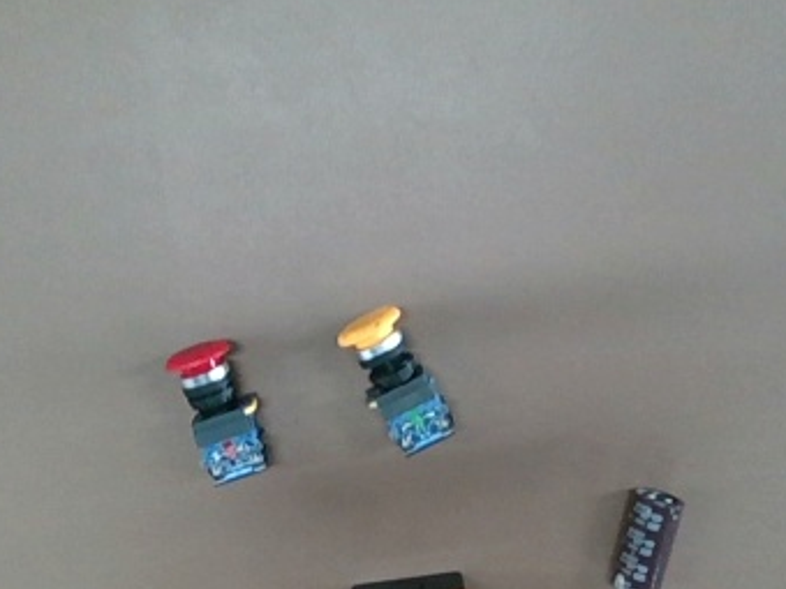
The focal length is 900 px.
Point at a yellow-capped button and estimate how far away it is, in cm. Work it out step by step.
Pixel: (371, 326)
Edges: (343, 346), (400, 311)
Size in the image = sqrt((400 - 343)^2 + (346 - 311)^2) = 67 px
True size ≈ 3.7 cm
Distance = focal length * true size / size in the image = 900 * 3.7 / 67 = 49.7 cm
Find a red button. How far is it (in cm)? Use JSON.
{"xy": [193, 361], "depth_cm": 50.2}
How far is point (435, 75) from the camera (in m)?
0.490
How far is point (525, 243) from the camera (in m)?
0.514
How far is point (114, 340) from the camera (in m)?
0.526
